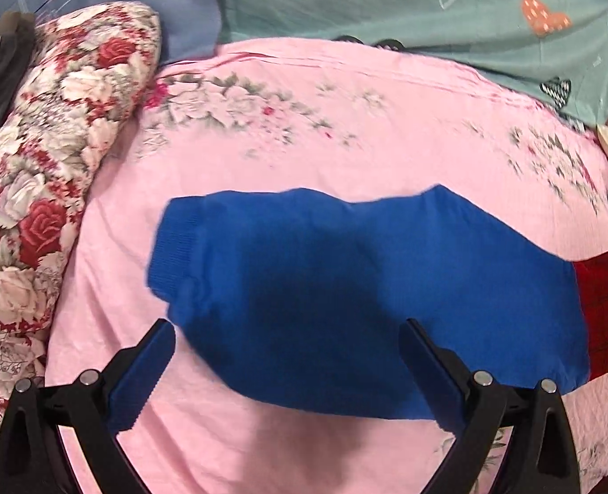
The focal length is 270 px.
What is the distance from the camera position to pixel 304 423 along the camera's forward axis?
16.7 cm

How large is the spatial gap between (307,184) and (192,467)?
27.8 centimetres

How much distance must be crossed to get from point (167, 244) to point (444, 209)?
0.804ft

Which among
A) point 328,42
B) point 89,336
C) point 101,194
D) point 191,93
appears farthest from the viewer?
point 328,42

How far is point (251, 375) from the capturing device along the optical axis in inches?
6.40

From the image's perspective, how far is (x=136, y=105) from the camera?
346mm

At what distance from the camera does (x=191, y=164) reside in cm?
28.3

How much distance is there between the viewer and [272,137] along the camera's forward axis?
1.003ft

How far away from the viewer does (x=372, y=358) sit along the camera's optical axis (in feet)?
0.603

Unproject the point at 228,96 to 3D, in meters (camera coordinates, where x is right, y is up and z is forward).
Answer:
(-0.107, 0.221, 0.346)

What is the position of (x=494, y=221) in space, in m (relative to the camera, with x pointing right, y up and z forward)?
(0.201, 0.026, 0.236)

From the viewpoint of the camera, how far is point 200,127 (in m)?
0.314

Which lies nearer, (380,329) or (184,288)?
(184,288)

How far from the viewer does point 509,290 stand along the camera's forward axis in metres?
0.209

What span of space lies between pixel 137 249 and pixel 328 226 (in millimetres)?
182

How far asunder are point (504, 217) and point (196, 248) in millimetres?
333

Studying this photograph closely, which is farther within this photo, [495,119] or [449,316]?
[495,119]

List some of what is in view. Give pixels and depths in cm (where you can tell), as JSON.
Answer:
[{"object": "floral quilt roll", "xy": [18, 183]}, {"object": "pink bed sheet", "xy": [285, 138], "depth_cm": 30.5}, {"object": "teal heart-print sheet", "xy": [418, 18]}]
